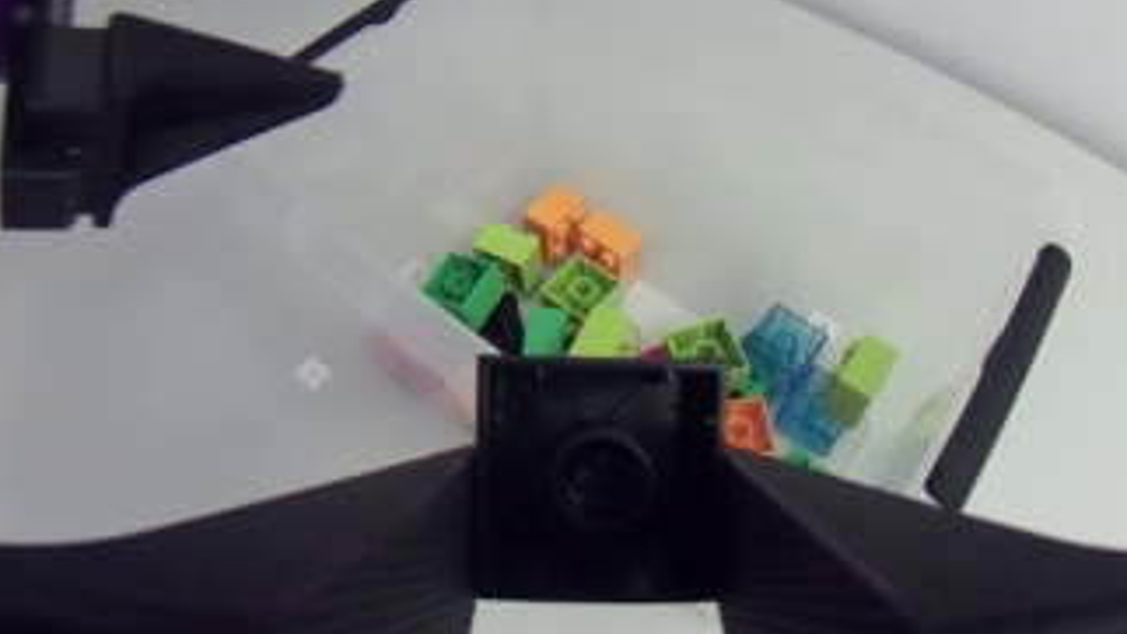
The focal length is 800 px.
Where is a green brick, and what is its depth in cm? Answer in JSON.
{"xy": [869, 359], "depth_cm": 34.8}
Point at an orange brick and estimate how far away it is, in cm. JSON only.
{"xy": [558, 208], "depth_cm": 43.7}
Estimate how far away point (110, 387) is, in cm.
40.3
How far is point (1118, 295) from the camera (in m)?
0.439
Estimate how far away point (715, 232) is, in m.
0.388
